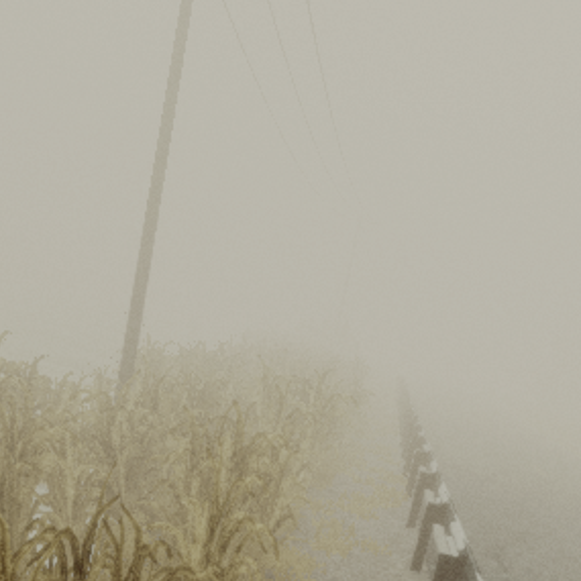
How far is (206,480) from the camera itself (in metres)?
6.17

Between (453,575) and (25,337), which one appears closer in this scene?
(453,575)

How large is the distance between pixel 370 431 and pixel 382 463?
4.21 m

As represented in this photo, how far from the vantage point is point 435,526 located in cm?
982

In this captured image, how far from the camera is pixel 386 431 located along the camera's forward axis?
20.3 meters

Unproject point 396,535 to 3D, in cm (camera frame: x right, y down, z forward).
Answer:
(163, 376, 941)

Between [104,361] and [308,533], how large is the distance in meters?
16.4

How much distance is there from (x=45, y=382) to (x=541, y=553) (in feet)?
26.6

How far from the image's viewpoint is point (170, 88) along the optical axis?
14145 mm

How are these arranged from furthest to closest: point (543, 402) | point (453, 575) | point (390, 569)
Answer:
point (543, 402) → point (390, 569) → point (453, 575)

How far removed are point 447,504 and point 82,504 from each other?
437 centimetres

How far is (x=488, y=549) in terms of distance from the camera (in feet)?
29.7

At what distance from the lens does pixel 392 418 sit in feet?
78.1

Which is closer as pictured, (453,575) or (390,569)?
(453,575)

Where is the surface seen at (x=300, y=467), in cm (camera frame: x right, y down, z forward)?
(17, 261, 915)

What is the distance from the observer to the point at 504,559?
8.68 m

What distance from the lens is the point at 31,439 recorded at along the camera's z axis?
246 inches

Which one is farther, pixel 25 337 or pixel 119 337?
pixel 119 337

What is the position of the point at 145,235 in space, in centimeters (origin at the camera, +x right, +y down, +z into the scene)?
(-290, -100, 1393)

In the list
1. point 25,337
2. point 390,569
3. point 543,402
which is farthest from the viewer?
point 543,402
